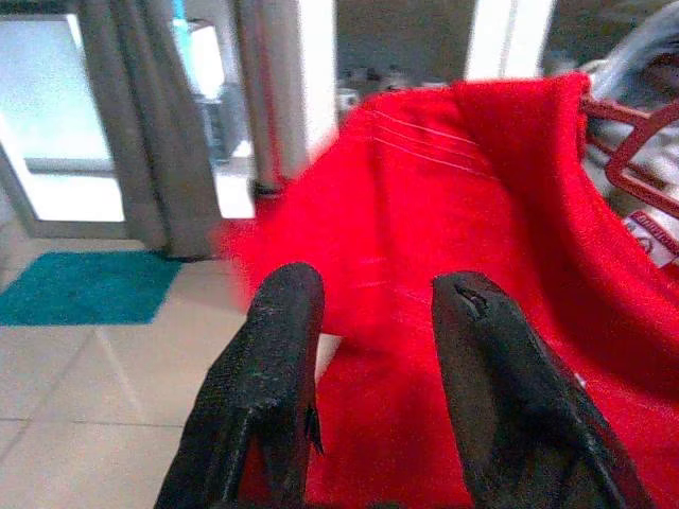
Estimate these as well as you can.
Q1. From this vantage point, how far off is the point at [162, 107]? Measure in inches.
A1. 40.5 inches

Q2. Quick one: the point at [277, 459] or the point at [307, 287], which is farther out from the camera?
A2. The point at [307, 287]

Q3. What's the depth of the point at [135, 21] in this frame? Measure in inches.
A3. 36.8 inches

